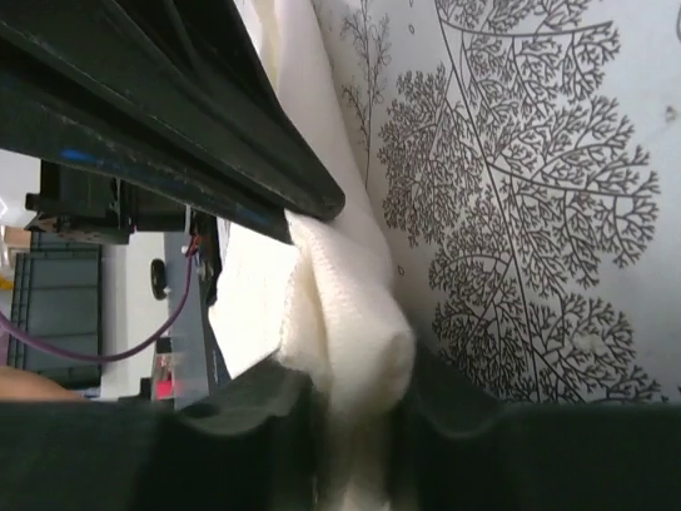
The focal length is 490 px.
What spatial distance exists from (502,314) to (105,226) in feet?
1.32

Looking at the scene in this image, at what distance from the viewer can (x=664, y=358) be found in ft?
0.25

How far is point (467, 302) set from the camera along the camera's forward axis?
0.12m

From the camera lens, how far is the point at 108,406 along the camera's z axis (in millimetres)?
35

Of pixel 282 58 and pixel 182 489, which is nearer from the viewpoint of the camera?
pixel 182 489

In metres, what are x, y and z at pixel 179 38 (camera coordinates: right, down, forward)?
(-0.027, -0.037, 0.084)

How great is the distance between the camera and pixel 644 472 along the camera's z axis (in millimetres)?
31

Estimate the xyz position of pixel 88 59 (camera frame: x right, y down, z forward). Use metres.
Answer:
(-0.041, -0.032, 0.081)

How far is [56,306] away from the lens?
7.459ft

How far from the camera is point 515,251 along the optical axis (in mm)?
104

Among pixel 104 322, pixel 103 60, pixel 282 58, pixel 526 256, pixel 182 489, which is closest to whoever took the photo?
pixel 182 489

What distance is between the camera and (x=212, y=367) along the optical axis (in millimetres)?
461

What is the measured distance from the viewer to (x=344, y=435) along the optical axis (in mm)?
94

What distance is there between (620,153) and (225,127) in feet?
0.23

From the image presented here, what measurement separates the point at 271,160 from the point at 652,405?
0.08 m

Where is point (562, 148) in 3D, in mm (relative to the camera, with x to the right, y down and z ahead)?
(43, -21, 93)

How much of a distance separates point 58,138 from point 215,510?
0.243 ft

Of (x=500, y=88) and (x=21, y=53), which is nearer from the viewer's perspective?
(x=21, y=53)

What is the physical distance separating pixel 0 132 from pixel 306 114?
92mm

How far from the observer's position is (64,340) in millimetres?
2214

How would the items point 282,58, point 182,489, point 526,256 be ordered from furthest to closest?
point 282,58, point 526,256, point 182,489

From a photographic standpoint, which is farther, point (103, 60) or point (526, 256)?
point (526, 256)
